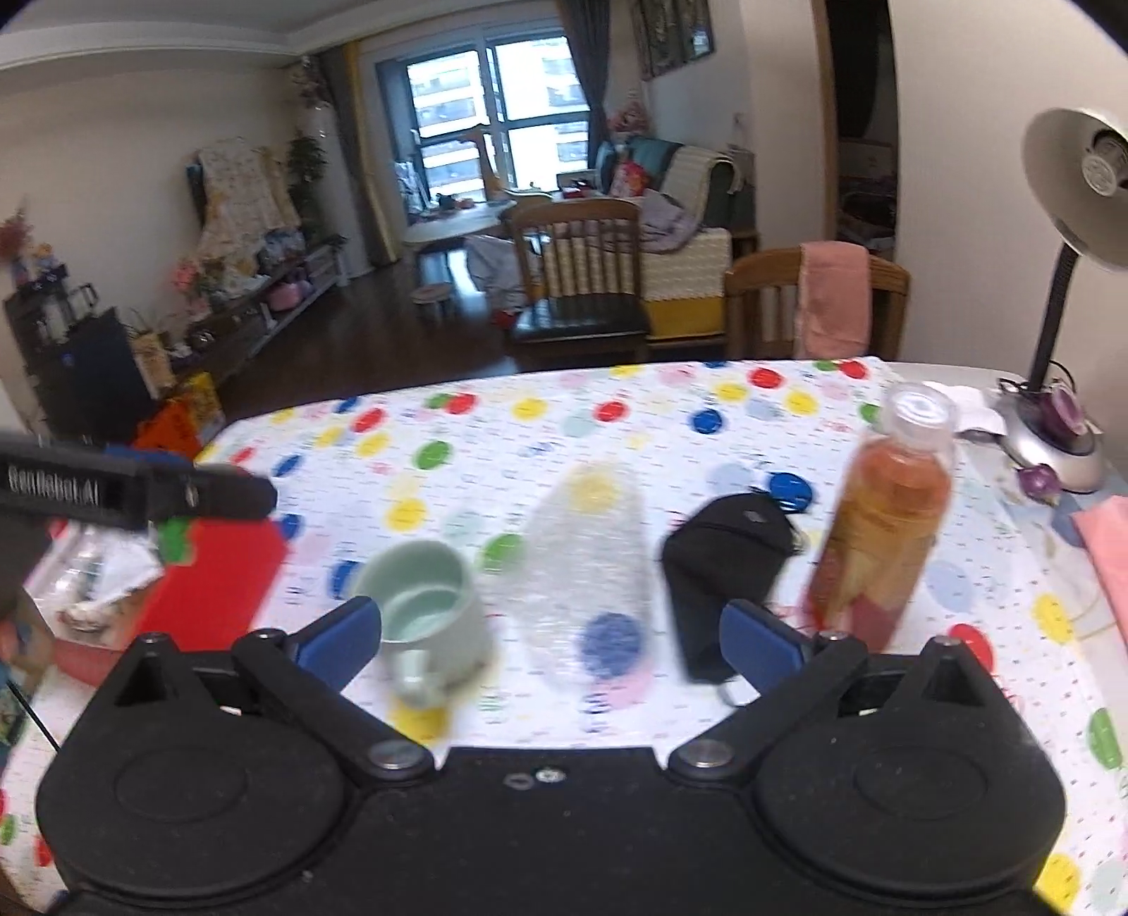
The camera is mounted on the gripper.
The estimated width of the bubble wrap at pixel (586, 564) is 11.0 centimeters.
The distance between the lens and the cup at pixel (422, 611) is 36.2 centimeters.
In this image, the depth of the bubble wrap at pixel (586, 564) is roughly 40.2 centimeters.
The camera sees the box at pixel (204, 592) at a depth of 33.8 centimeters.
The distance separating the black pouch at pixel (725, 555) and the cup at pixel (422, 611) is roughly 21.7 centimeters.
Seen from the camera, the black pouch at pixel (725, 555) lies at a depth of 34.8 centimeters.
